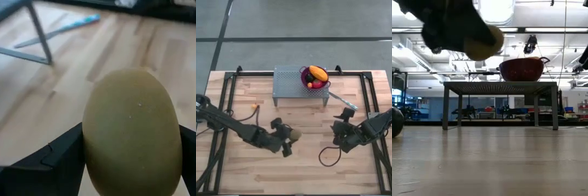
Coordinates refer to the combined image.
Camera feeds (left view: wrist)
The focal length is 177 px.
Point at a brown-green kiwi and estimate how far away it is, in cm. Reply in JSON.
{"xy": [131, 130], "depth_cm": 7.6}
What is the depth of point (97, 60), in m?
0.375
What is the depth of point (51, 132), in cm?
26.8
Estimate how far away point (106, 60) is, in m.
0.376
